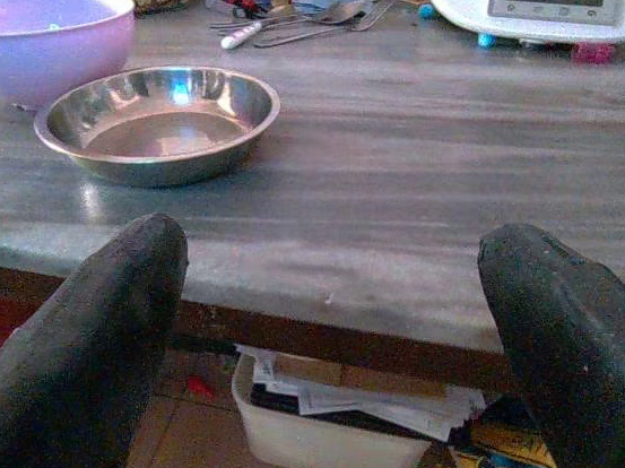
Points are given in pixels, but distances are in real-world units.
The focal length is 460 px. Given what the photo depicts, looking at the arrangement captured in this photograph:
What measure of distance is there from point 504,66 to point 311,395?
1.593 ft

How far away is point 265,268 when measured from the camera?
0.216 metres

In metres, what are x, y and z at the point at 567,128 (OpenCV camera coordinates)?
(0.188, -0.078, 0.341)

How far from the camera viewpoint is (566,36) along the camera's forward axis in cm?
44.8

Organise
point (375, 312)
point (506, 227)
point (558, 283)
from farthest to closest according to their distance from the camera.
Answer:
point (375, 312) > point (506, 227) > point (558, 283)

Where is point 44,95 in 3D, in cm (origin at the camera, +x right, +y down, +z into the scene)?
(-17.8, -9.2, 29.5)

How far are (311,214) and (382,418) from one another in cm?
48.7

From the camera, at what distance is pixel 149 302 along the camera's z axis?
0.258 feet

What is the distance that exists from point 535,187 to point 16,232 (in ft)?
0.956

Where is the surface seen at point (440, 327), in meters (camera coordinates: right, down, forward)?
(0.052, 0.038, 0.190)

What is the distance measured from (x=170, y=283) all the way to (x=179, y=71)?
26.4cm

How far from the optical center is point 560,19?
1.482 feet

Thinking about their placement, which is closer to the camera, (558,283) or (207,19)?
(558,283)

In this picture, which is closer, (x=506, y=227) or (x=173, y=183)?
(x=506, y=227)

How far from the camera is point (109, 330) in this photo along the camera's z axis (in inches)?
2.58

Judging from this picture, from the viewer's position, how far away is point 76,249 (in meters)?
0.225

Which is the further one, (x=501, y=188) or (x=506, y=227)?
(x=501, y=188)

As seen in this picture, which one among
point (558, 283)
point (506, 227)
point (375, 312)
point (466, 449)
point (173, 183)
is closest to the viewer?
point (558, 283)

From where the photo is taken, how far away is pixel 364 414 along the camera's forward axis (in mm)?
649

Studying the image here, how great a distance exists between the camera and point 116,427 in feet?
0.224

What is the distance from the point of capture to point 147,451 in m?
0.865

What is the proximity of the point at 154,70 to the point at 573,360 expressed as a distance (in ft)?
1.031

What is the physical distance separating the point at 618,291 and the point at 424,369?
0.132 meters
